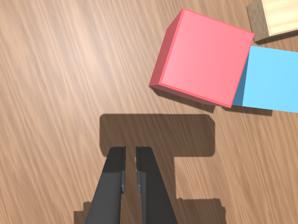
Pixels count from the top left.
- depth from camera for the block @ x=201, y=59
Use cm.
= 11.1
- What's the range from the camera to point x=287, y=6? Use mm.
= 139
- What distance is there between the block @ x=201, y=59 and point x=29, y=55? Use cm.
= 10.8
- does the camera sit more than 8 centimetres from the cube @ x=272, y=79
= Yes
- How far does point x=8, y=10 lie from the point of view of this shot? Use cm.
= 13.3
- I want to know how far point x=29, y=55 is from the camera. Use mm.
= 138
